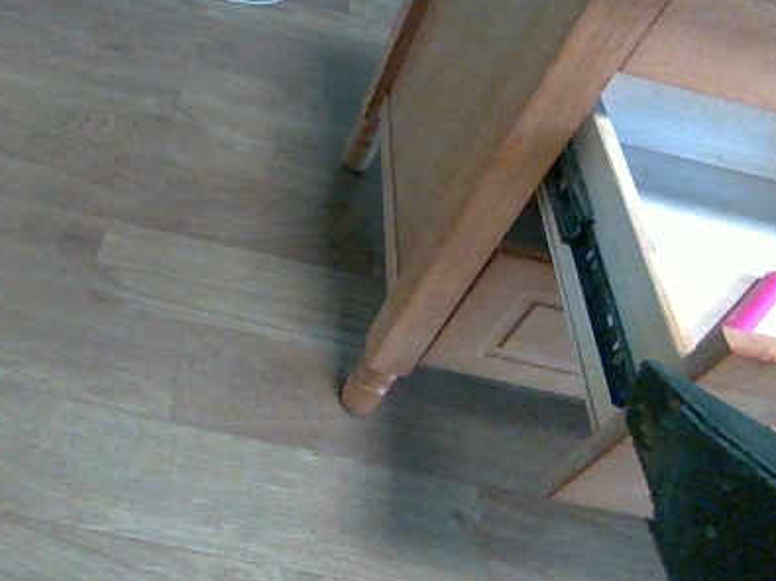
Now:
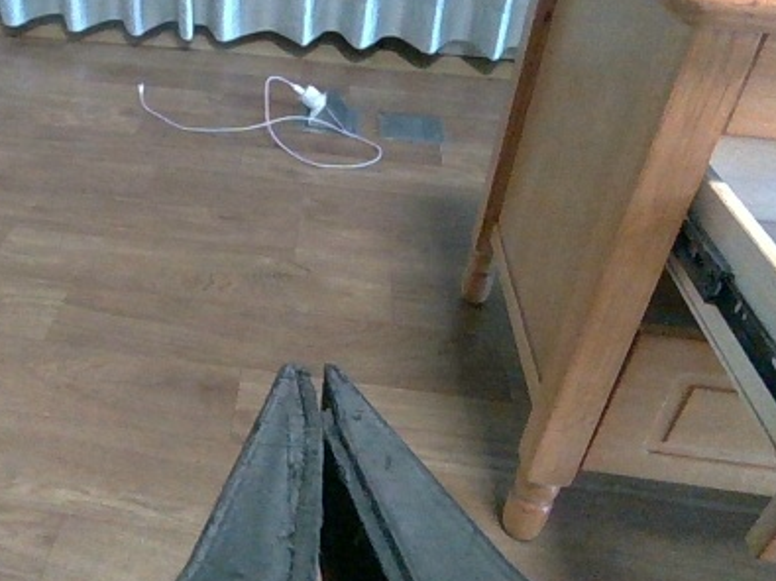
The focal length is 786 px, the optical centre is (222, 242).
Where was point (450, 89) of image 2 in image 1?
out of view
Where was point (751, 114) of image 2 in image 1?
[651, 55]
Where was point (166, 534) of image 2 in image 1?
[8, 390]
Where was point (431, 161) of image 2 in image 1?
[337, 7]
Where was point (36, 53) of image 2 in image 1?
out of view
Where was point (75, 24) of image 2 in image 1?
out of view
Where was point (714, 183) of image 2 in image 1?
[599, 119]
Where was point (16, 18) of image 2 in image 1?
out of view
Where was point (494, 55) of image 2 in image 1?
out of view
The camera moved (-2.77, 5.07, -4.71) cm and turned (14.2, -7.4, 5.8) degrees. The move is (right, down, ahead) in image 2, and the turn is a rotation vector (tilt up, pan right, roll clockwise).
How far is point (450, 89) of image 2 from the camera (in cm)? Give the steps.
Same point in image 1: out of view, so can't triangulate
Depth ≈ 162.1 cm
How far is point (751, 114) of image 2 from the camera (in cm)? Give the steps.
Same point in image 1: (651, 55)
Lens distortion: small
Corrected for the turn = (651, 55) rotated by (-14.2, 7.4, -5.8) degrees = (762, 197)
Disparity in y = 197 - 114 = 83 px
Pixels from centre = 197 - 242 = -45 px
Depth = (focal length * move down - pixels from centre * move ahead) / disparity = (786 * 5.07 - (-45) * (-4.71)) / 83 = (3985.02 - 211.95) / 83 = 3773.07 / 83 = 45.5 cm
